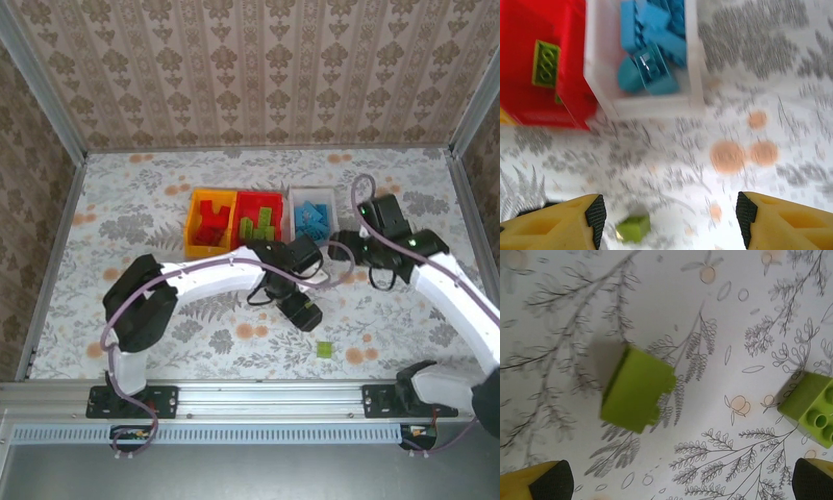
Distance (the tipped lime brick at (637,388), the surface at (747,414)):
3.1 inches
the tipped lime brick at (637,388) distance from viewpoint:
4.1 inches
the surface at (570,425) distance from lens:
5.2 inches
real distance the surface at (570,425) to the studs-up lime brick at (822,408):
5.4 inches
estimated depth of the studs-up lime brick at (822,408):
5.4 inches
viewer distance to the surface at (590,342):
5.0 inches
